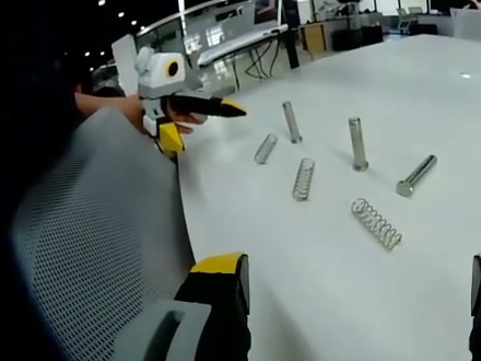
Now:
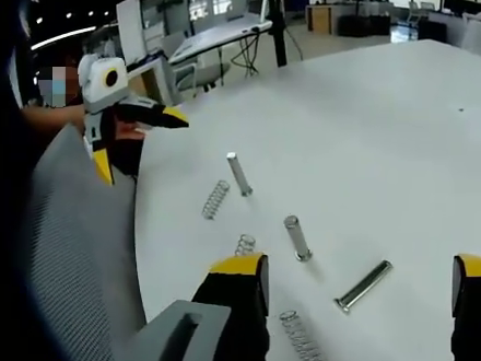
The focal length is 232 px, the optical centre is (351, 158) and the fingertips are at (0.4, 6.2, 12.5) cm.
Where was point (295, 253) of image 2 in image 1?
[351, 166]
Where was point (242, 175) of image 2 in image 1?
[294, 122]
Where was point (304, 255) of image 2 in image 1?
[361, 166]
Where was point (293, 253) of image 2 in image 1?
[350, 168]
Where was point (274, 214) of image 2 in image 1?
[325, 149]
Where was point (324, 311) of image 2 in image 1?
[388, 199]
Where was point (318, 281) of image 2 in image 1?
[379, 180]
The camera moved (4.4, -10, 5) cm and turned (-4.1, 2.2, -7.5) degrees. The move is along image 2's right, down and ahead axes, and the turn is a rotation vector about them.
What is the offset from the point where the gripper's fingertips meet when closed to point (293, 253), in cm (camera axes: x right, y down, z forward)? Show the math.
Same point in image 1: (350, 168)
Lens distortion: too large to triangulate
Depth ≈ 20.7 cm
Right of the camera ≈ -5.7 cm
Down from the camera ≈ 9.2 cm
Offset = (right, down, depth) − fingertips = (-5.7, 9.2, 20.7) − (0.4, 6.2, 12.5) = (-6.1, 3.0, 8.2) cm
Between the fingers? no
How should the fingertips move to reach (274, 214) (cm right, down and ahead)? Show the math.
Same point in image 1: (325, 149)
Lens distortion: small
Corrected for the turn = (325, 149) rotated by (4.1, -2.2, 7.5) degrees = (318, 128)
Parallax in y = 128 − 214 = -86 px
Pixels from centre = 128 − 158 = -30 px
Depth = (focal length × move down − pixels from centre × move ahead) ÷ parallax = (232 × (-10) − (-30) × 5) ÷ (-86) = (-2320 − (-150)) ÷ (-86) = -2170 ÷ (-86) = 25.2 cm
Right of the camera ≈ -8.9 cm
Down from the camera ≈ 6.6 cm
Offset = (right, down, depth) − fingertips = (-8.9, 6.6, 25.2) − (0.4, 6.2, 12.5) = (-9.3, 0.4, 12.7) cm
Between the fingers? no
